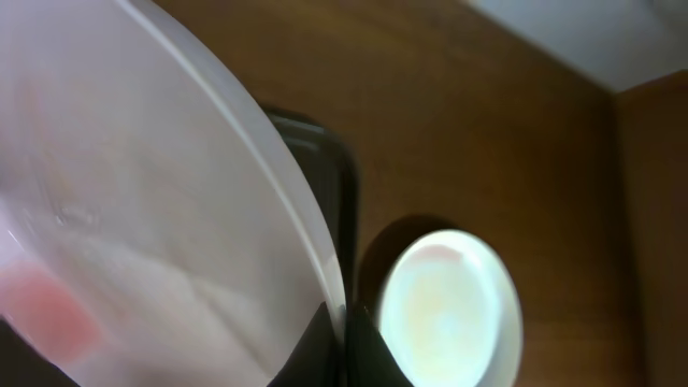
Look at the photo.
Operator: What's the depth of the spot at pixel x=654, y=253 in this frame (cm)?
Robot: The spot at pixel x=654, y=253 sits about 56.9 cm away.
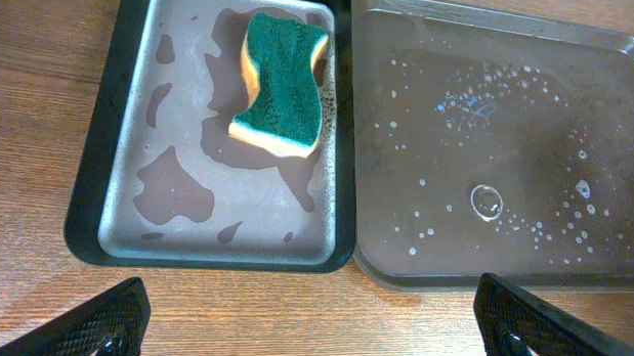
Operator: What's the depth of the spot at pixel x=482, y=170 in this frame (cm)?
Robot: The spot at pixel x=482, y=170 sits about 32.1 cm away.
